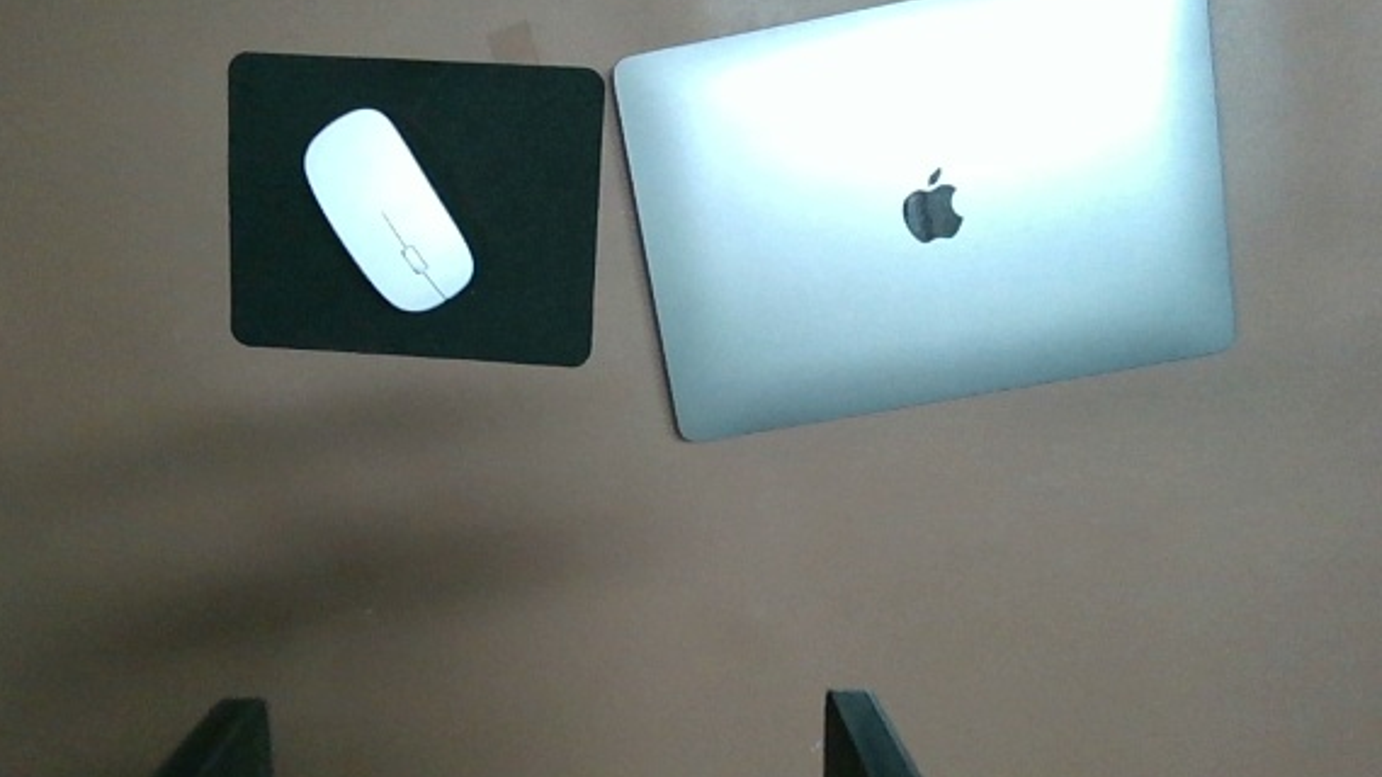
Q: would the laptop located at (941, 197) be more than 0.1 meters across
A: yes
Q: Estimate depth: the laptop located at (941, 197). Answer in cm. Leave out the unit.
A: 49.6
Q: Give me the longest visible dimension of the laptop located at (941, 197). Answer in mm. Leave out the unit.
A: 303
